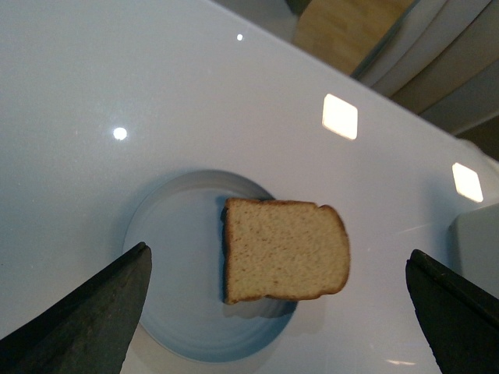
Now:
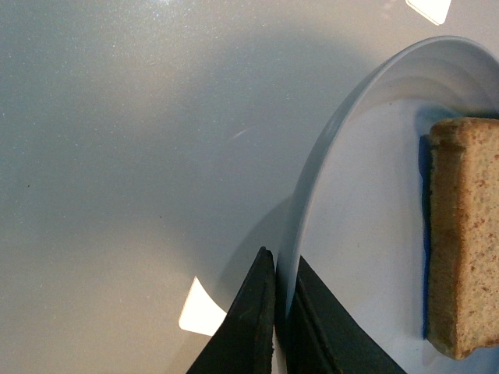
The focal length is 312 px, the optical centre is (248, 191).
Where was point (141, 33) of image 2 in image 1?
[75, 177]
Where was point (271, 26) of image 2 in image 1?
[153, 166]
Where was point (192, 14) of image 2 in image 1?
[105, 164]
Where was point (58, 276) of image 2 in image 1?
[11, 318]
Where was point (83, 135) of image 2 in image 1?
[37, 232]
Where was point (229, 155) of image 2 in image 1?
[127, 237]
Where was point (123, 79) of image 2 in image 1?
[63, 201]
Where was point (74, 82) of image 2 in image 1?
[34, 205]
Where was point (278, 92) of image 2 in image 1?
[157, 199]
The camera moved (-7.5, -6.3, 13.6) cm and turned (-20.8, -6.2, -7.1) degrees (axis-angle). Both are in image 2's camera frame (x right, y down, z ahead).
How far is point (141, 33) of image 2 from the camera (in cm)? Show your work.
In image 1: (75, 177)
Lens distortion: small
Without the rotation = (75, 177) rotated by (20.8, 6.2, 7.1) degrees = (113, 39)
Shift in x = 113 - 141 = -28 px
Pixels from centre = 113 - 248 = -135 px
Depth = (focal length · move right - pixels from centre · move ahead) / shift = (312 · (-7.5) - (-135) · 13.6) / (-28) = (-2340 - (-1836)) / (-28) = -504 / (-28) = 18.0 cm
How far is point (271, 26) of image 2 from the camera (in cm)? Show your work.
In image 1: (153, 166)
Lens distortion: small
Without the rotation = (153, 166) rotated by (20.8, 6.2, 7.1) degrees = (192, 35)
Shift in x = 192 - 271 = -79 px
Pixels from centre = 192 - 248 = -56 px
Depth = (focal length · move right - pixels from centre · move ahead) / shift = (312 · (-7.5) - (-56) · 13.6) / (-79) = (-2340 - (-761.6)) / (-79) = -1578.4 / (-79) = 20.0 cm
